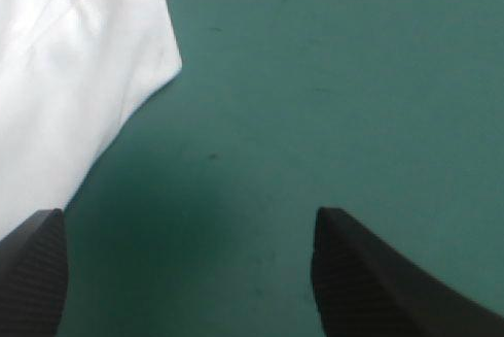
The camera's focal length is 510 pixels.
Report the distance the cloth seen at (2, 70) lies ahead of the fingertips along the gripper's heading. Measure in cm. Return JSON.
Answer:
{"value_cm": 10.0}
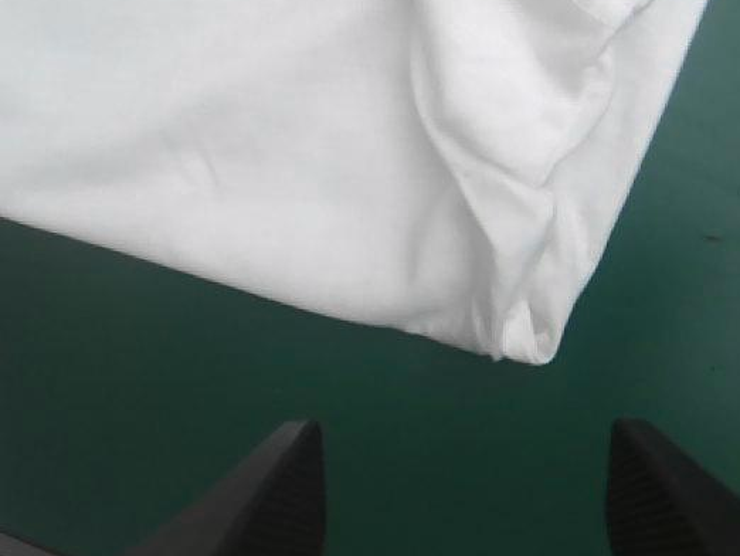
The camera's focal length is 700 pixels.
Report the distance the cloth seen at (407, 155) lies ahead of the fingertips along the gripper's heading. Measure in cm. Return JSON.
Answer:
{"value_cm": 9.6}
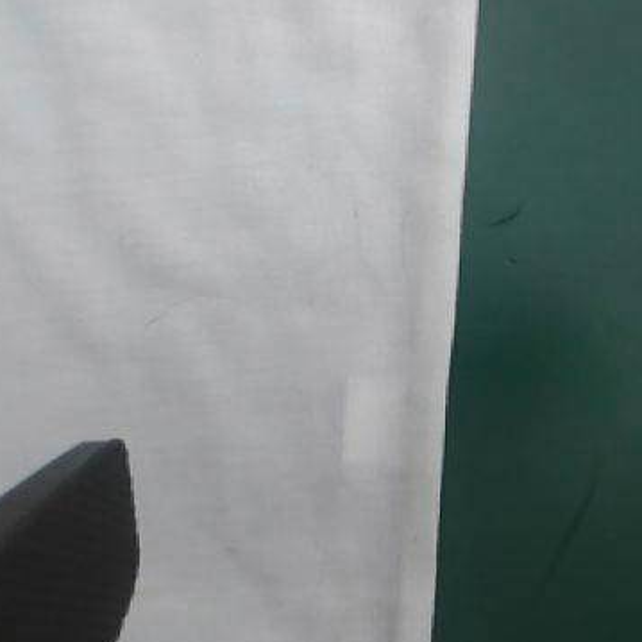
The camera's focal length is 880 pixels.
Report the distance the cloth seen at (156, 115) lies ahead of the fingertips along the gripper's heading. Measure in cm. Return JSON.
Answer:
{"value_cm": 9.6}
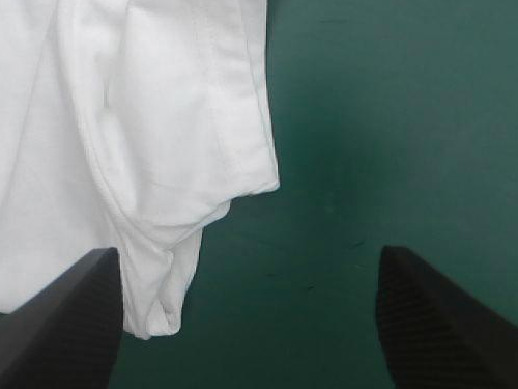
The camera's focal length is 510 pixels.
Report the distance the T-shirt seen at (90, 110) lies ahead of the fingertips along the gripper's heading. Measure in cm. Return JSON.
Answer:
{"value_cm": 13.5}
